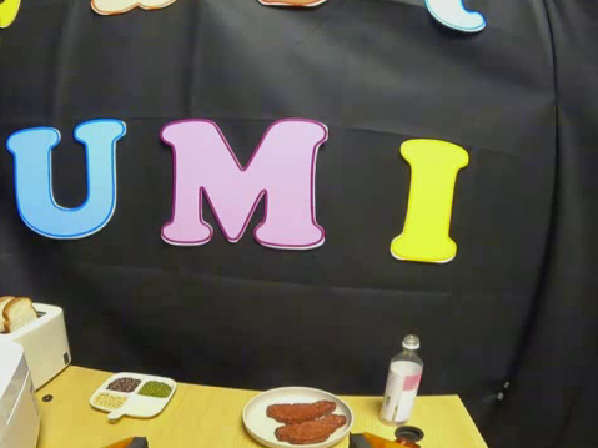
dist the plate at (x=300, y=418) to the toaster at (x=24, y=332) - 57.4 centimeters
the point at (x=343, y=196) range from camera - 86.3 centimeters
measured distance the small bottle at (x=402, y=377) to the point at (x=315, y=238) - 37.9 centimeters
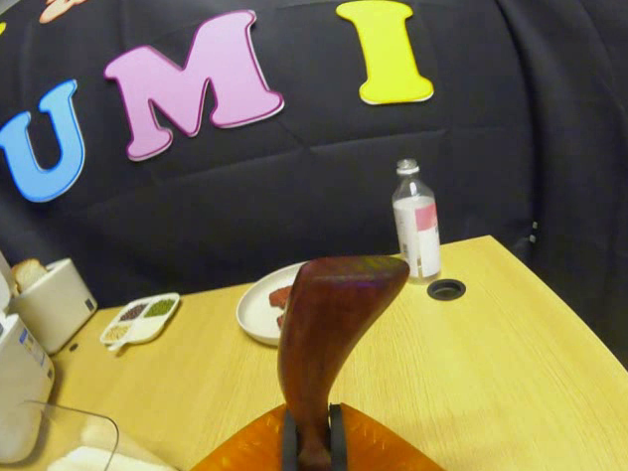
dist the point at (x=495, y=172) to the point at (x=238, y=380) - 70.3 centimeters
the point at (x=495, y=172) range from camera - 64.7 centimeters
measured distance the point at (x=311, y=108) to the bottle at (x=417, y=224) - 35.1 centimeters
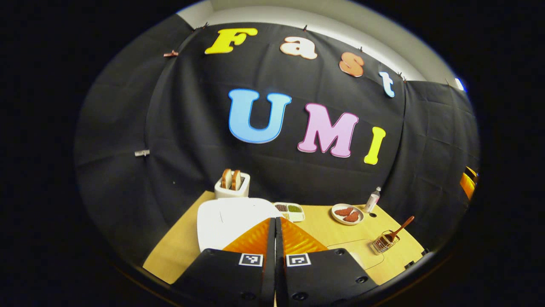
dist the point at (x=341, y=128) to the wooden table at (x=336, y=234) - 65.7 centimeters
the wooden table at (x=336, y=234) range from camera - 46.7 centimeters
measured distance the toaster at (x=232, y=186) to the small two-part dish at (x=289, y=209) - 34.0 centimeters
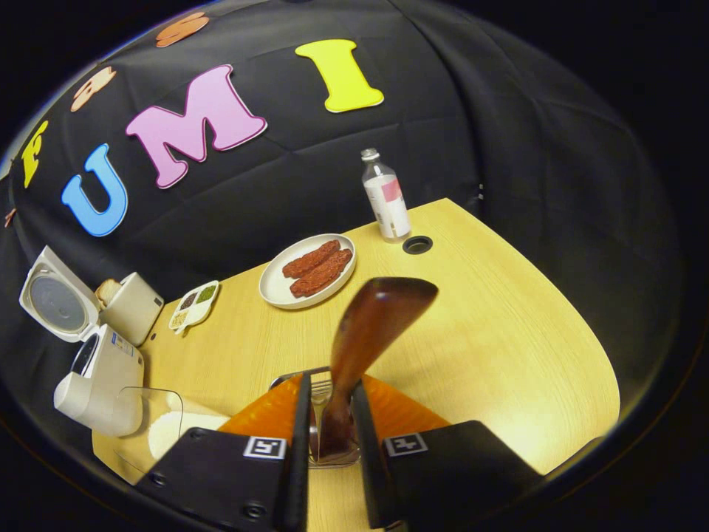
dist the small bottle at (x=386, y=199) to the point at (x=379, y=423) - 36.5 centimeters
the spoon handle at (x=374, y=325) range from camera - 8.6 centimeters
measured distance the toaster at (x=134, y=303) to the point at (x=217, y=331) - 36.7 centimeters
